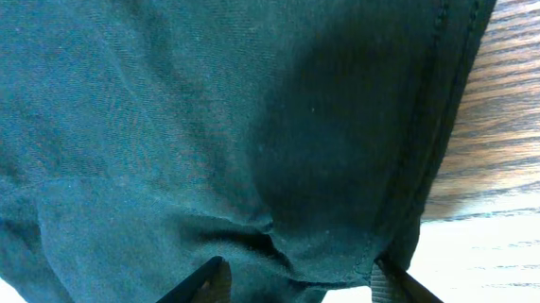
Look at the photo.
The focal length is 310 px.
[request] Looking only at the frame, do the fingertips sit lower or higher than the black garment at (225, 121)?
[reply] Lower.
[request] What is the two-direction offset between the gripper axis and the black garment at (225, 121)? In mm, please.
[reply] 27 mm to the left, 38 mm up.
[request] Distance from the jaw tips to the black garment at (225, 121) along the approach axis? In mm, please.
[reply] 35 mm.
